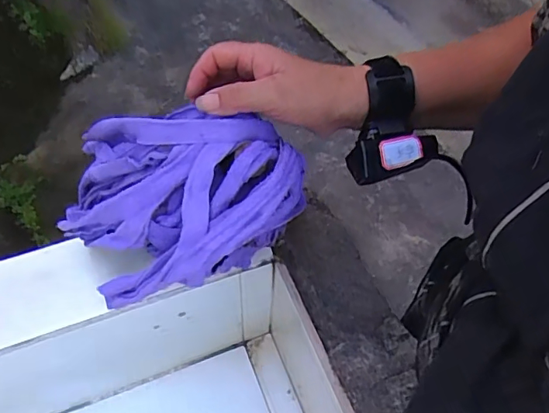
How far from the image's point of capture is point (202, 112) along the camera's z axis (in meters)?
0.385

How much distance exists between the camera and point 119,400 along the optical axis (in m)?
0.672

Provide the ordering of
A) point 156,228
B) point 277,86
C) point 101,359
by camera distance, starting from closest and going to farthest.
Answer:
point 277,86 < point 156,228 < point 101,359

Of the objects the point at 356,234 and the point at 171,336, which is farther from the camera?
the point at 356,234

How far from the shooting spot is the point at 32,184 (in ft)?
5.320

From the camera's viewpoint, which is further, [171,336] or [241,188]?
[171,336]

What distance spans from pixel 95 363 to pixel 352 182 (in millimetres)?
1102

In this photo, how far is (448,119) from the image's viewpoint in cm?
40.6

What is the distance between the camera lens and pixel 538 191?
236mm

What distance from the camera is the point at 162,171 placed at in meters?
0.388

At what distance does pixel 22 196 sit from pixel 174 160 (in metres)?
1.396

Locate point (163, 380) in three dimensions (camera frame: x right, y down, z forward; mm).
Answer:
(-153, 238, 686)

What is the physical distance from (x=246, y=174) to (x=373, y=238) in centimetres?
116.4

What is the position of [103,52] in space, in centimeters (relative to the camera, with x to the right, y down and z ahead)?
(-66.7, -60.0, 195.1)

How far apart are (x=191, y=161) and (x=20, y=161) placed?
1502mm

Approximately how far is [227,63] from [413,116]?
15.3cm

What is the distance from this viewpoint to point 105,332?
1.698ft

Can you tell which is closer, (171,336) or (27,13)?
(171,336)

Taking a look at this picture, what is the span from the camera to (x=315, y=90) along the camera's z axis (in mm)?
371

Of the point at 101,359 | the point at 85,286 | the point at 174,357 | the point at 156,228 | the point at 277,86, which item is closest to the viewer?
the point at 277,86

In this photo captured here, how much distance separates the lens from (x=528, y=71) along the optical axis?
26.2 centimetres

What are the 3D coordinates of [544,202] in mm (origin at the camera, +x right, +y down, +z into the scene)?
(126, -2, 234)

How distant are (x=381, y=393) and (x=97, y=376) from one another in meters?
0.353
